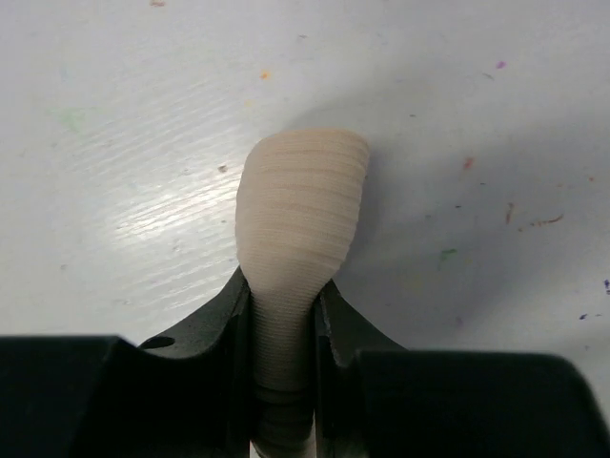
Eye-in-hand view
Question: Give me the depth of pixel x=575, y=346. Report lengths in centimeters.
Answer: 15.8 centimeters

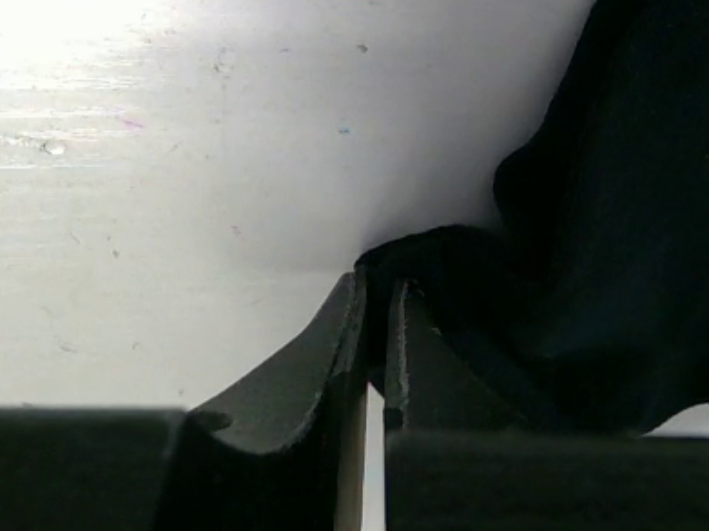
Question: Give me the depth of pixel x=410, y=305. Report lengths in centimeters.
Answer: 12.4 centimeters

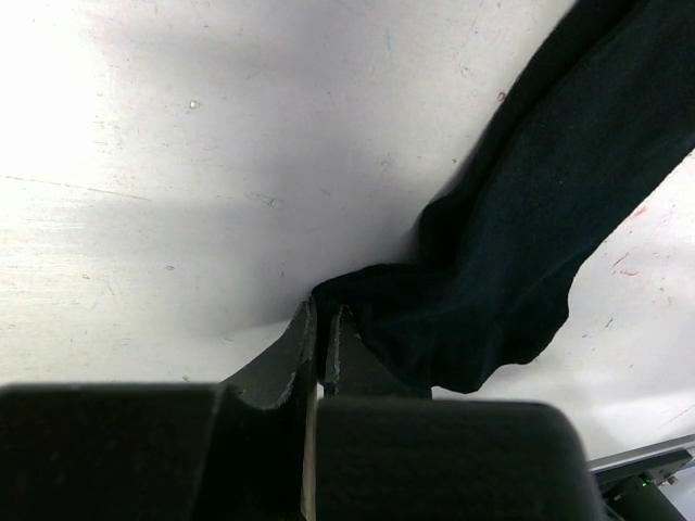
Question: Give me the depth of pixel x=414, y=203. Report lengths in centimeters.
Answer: 14.0 centimeters

